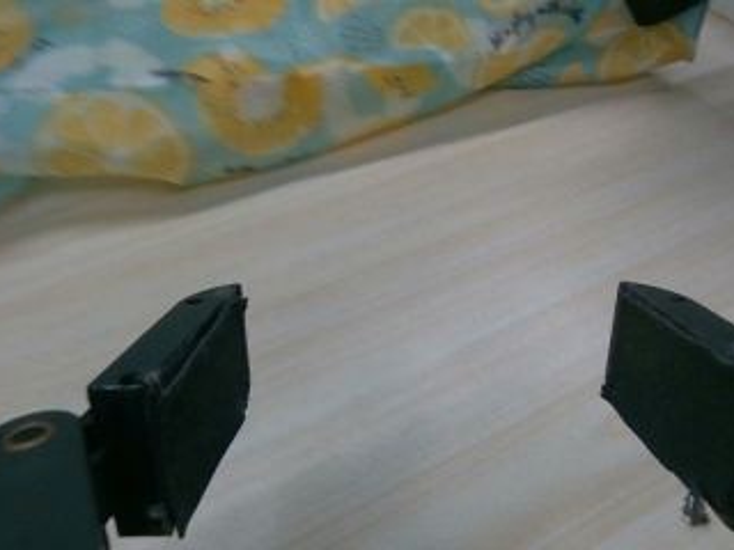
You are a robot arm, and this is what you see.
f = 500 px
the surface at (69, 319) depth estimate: 0.16 metres.
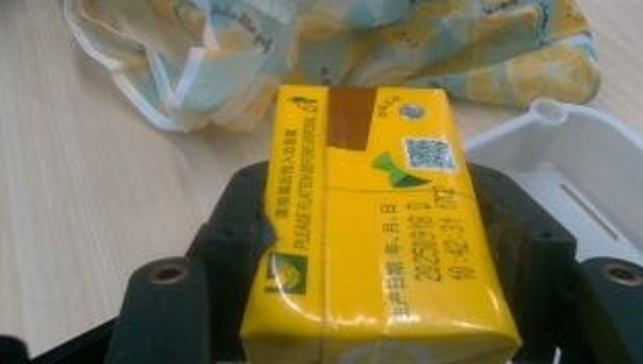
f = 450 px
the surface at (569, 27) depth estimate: 0.25 metres.
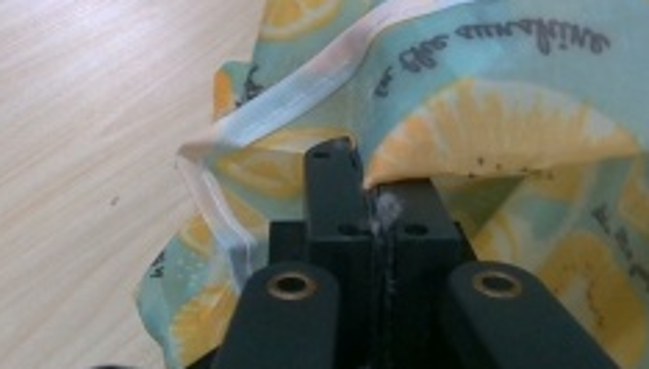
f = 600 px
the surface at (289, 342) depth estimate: 0.06 metres.
